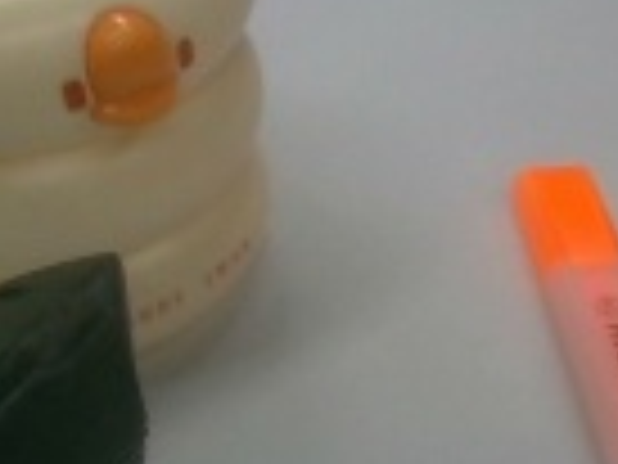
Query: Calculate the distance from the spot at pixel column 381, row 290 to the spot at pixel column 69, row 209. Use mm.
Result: Just about 91 millimeters.
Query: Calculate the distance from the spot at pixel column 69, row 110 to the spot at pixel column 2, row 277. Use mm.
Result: Just about 45 millimeters.
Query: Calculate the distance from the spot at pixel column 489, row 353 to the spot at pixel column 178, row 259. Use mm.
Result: Just about 80 millimeters.
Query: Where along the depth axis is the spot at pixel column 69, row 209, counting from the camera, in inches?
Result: Around 7.9 inches.
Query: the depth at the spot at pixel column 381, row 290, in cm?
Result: 26.2 centimeters, roughly.
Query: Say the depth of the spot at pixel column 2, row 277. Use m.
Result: Roughly 0.211 meters from the viewpoint.
